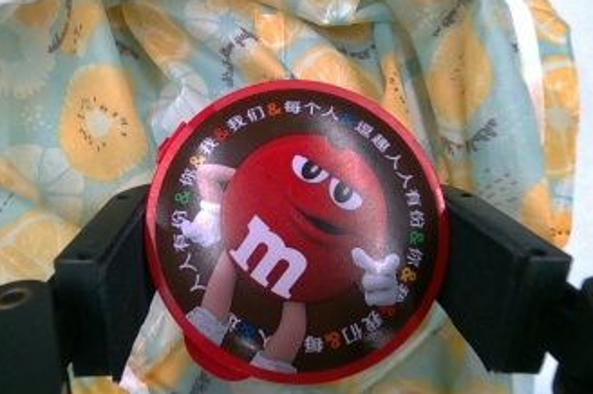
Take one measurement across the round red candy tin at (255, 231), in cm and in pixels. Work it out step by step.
Actual span ≈ 6.4 cm
Edge pixels: (147, 231), (445, 231)
Span in the image = 445 - 147 = 298 px
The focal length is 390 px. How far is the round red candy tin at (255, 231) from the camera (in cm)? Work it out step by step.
Distance from the camera = focal length * actual span / span in the image = 390 * 6.4 / 298 = 8.4 cm
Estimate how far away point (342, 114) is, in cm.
8.4
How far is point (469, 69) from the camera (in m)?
0.15
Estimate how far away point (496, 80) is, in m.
0.14
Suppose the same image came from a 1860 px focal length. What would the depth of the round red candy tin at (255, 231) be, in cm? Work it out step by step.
Distance from the camera = focal length * actual span / span in the image = 1860 * 6.4 / 298 = 39.9 cm
